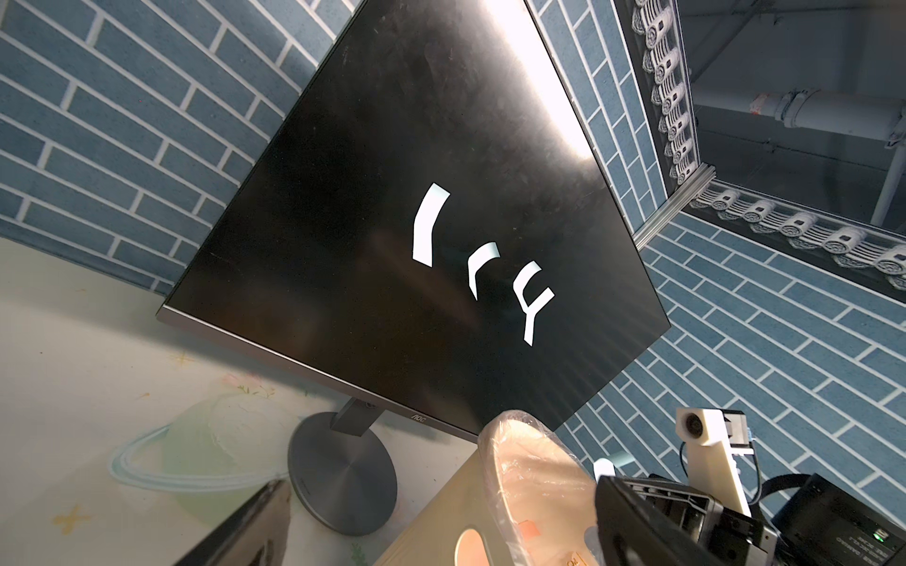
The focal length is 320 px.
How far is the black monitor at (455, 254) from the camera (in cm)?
31.5
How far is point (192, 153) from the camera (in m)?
0.449
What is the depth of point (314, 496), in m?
0.433
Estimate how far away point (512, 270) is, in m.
0.360
